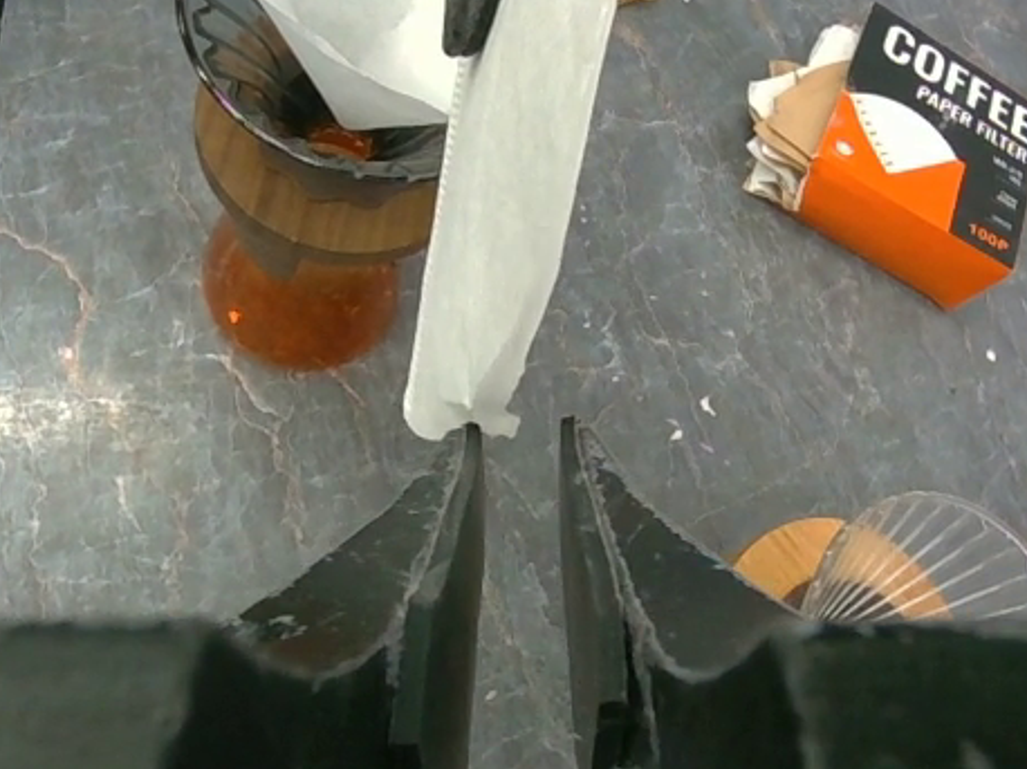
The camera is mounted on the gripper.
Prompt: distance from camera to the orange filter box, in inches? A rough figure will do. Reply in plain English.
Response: The orange filter box has a depth from the camera of 21 in.

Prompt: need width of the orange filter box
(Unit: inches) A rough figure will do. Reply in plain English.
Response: Side to side, the width of the orange filter box is about 5 in.

